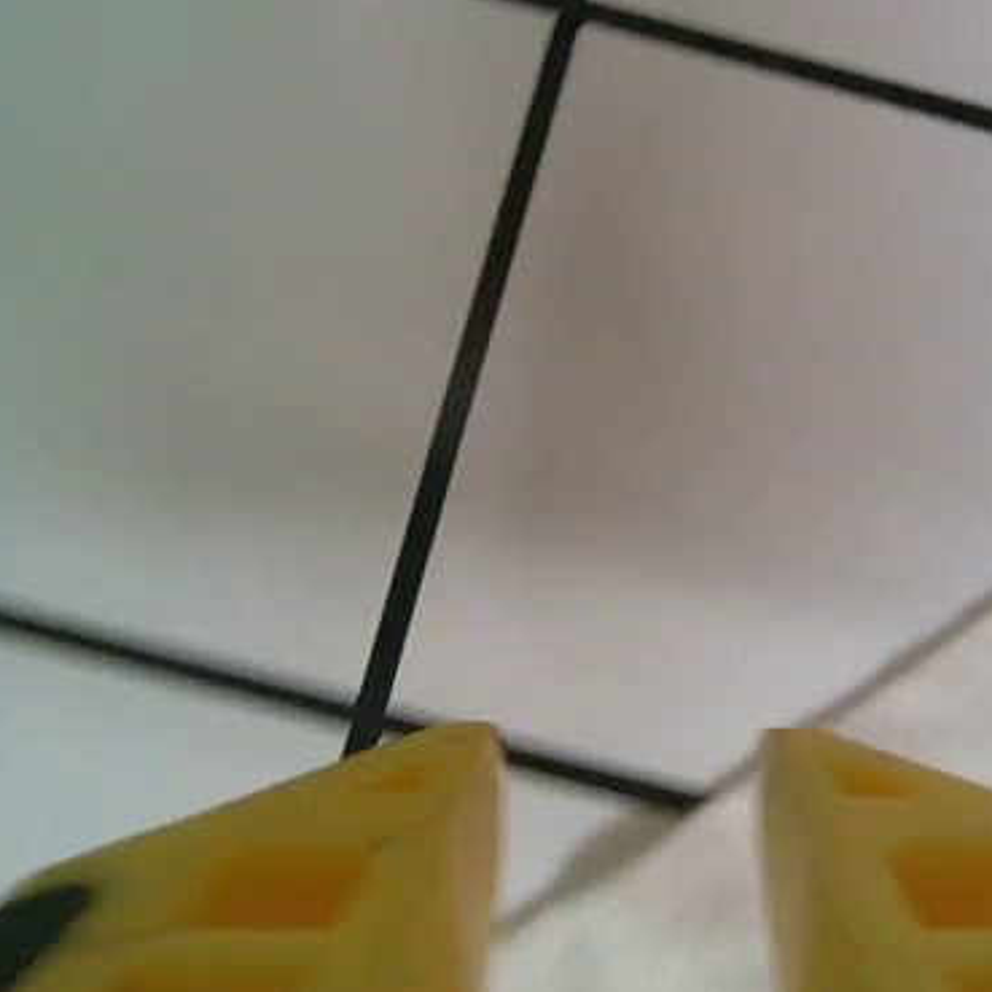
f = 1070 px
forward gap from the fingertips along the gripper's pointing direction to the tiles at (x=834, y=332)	0.064 meters
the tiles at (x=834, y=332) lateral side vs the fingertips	right
